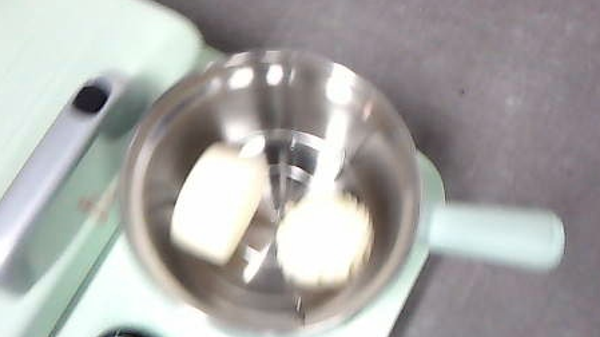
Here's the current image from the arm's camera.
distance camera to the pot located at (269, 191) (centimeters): 33.9
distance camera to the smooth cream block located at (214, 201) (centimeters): 31.4
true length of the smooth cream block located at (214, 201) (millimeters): 60
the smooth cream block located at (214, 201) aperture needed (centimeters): 4.0
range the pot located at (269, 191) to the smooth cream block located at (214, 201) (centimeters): 3.7
